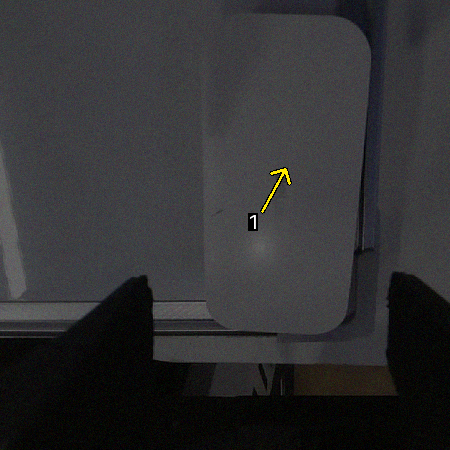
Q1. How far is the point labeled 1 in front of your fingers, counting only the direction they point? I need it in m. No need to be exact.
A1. Roughly 0.07 m

